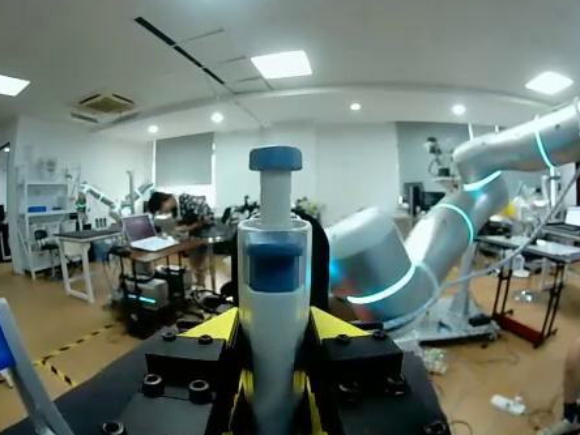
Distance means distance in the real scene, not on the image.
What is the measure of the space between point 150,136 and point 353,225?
608.1 cm

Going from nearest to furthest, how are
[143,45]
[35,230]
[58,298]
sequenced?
1. [143,45]
2. [58,298]
3. [35,230]

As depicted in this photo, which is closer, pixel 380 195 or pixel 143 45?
pixel 143 45

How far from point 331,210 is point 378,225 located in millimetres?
4909

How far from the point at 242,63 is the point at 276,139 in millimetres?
2537

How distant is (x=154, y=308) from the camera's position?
88.77 inches

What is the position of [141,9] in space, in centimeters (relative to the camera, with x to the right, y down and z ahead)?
(-112.7, -161.3, 146.5)

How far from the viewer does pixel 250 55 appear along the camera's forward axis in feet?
8.458

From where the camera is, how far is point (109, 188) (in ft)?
15.528

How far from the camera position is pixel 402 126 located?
16.087ft

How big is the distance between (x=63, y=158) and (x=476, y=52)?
622.6 cm

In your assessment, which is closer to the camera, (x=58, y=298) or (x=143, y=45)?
(x=143, y=45)

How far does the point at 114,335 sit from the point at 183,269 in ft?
3.124

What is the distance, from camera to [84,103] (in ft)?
9.817

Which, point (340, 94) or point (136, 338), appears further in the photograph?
point (340, 94)

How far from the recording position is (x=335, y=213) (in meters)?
5.177

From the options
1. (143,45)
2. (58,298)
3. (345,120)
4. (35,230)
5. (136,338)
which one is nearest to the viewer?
(136,338)

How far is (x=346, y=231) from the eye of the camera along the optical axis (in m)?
0.329

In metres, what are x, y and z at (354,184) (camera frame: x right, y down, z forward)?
(1.224, -0.607, 5.116)

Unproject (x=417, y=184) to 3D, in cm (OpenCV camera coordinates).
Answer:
(240.2, -59.1, 481.2)

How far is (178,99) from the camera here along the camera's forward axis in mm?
3699

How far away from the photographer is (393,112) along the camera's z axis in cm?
439.2

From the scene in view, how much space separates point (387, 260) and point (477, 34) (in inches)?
111.91
